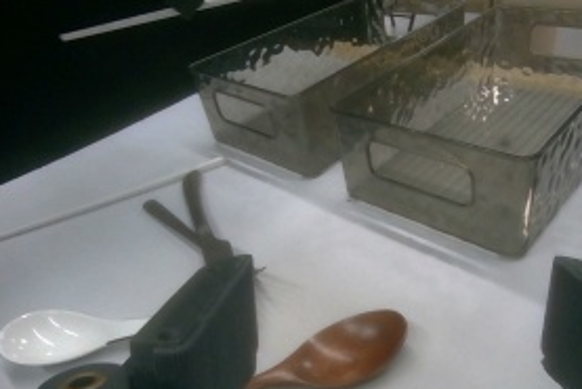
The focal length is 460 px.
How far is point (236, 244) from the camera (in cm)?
34.8
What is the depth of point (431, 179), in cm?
31.4
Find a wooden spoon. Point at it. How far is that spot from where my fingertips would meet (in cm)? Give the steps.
Where the fingertips would meet: at (394, 278), depth ~ 11.2 cm
Wooden spoon: at (347, 352), depth ~ 24.0 cm
Ahead = object depth - fingertip depth = 24.0 - 11.2 = 12.8 cm
Right of the fingertips ~ -1.5 cm
Down from the fingertips ~ 4.6 cm
Straight-line distance = sqrt(ahead**2 + right**2 + down**2) = sqrt(12.8**2 + (-1.5)**2 + 4.6**2) = 13.7 cm
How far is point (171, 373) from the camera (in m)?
0.06
